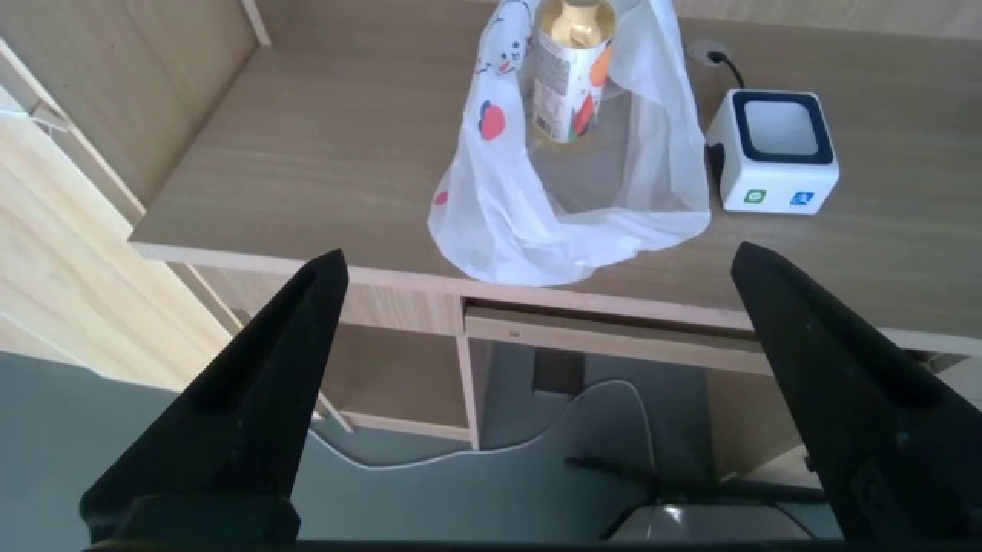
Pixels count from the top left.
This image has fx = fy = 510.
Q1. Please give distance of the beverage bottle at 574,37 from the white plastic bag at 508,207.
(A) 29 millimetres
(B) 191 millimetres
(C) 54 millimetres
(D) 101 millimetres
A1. (B)

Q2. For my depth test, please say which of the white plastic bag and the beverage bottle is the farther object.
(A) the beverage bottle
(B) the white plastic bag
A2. (A)

